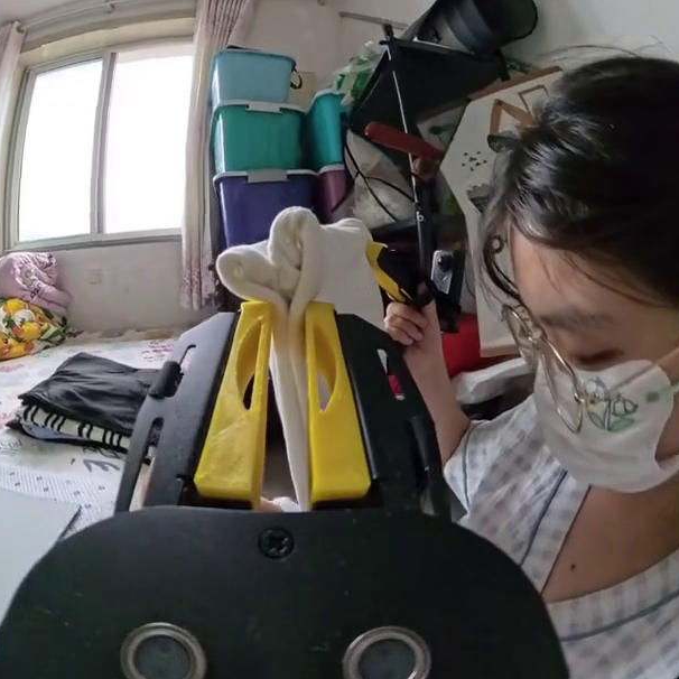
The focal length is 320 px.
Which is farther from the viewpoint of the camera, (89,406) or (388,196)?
(388,196)

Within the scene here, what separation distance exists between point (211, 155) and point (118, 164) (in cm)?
92.9

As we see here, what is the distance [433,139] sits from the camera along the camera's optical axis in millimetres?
749

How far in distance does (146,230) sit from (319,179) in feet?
4.517

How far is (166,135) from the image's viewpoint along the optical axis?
70.28 inches

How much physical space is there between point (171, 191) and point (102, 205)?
0.589 meters

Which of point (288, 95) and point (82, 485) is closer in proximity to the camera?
point (82, 485)

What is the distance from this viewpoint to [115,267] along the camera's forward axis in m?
1.760

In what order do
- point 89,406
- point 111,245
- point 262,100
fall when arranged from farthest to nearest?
point 111,245 → point 262,100 → point 89,406

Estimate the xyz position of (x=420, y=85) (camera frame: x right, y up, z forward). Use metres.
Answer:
(0.264, 0.698, 0.700)

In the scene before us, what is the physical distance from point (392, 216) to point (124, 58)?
8.818 ft

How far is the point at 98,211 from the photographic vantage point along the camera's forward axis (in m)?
1.771

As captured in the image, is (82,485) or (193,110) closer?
(82,485)

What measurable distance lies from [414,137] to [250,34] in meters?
2.075

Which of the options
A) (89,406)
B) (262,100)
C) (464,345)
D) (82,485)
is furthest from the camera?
(262,100)

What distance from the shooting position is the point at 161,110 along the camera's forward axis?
1721 mm

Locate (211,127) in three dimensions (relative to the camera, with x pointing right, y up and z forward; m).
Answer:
(-0.698, 1.200, 1.416)

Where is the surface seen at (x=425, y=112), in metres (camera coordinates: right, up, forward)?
(0.271, 0.624, 0.736)

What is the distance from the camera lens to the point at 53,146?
1512 millimetres

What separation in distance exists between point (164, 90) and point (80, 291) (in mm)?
1718

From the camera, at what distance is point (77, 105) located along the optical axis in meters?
1.486

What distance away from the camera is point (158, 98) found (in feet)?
5.529

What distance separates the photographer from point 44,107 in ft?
4.493
